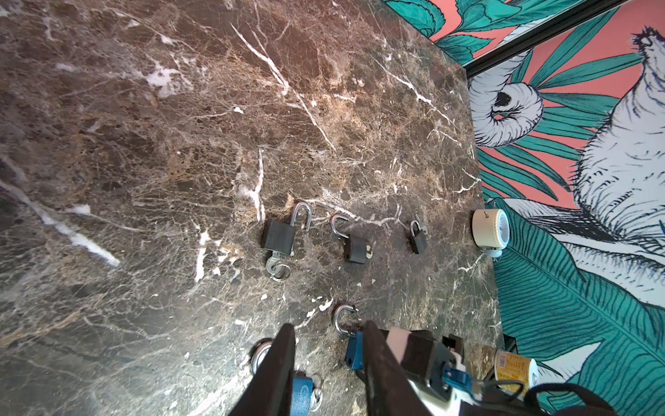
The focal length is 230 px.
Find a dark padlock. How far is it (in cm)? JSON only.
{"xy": [419, 234], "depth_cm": 39.2}
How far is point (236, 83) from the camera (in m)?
0.238
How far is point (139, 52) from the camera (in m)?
0.190
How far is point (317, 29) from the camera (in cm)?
31.7
